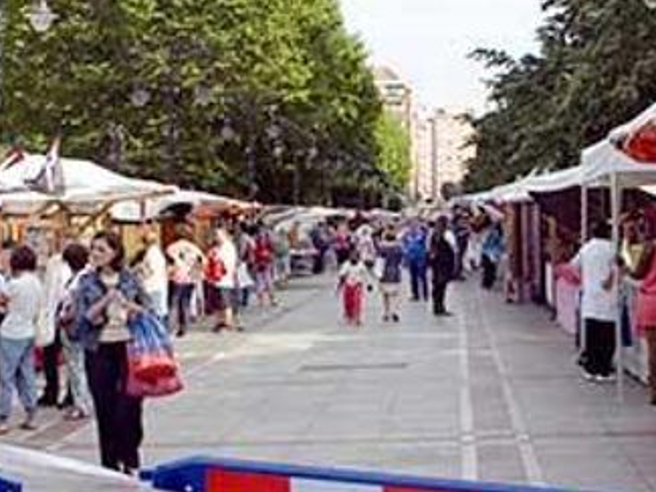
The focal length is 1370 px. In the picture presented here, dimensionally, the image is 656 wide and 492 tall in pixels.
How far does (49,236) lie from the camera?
23.1m

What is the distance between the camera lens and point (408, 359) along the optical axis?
61.5ft

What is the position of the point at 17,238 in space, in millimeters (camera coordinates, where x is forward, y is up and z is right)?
(21415, 95, -4729)

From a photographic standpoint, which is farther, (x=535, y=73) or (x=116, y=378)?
(x=535, y=73)

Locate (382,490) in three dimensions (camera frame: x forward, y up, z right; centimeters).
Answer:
(355, -64, 14)

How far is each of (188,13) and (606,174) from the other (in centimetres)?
2939

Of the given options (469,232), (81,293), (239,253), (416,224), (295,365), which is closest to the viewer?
(81,293)

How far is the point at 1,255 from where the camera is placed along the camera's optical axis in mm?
14513

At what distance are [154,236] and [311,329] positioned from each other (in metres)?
3.34

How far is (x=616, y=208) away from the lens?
48.7ft

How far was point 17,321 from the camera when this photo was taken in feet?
40.7

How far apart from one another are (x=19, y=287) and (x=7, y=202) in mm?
7008

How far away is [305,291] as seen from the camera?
39.7m

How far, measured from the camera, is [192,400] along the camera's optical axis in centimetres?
1491

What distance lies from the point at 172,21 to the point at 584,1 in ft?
57.2

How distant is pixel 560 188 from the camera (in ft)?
70.3

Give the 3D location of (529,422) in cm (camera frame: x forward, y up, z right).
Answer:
(1242, -162, 185)

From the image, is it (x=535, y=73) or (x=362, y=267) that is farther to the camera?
(x=535, y=73)

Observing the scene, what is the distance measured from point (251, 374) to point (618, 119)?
11.0m

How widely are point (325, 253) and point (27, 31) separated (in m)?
16.2

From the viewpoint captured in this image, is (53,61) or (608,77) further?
(53,61)

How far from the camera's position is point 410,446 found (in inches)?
442

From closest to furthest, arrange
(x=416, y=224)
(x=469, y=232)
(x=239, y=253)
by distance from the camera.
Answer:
(x=239, y=253), (x=416, y=224), (x=469, y=232)
